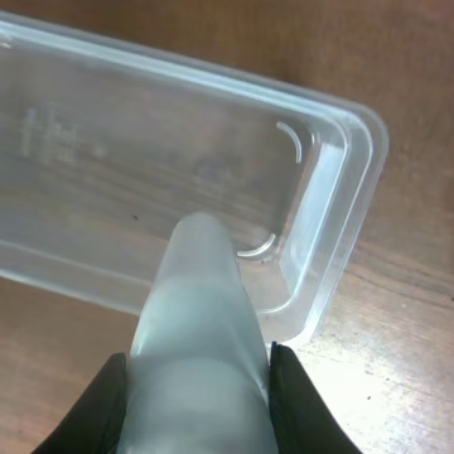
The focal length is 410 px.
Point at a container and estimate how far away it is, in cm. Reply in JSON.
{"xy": [8, 140], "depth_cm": 31.2}
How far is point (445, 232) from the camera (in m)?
0.291
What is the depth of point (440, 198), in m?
0.285
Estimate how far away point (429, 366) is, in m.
0.319
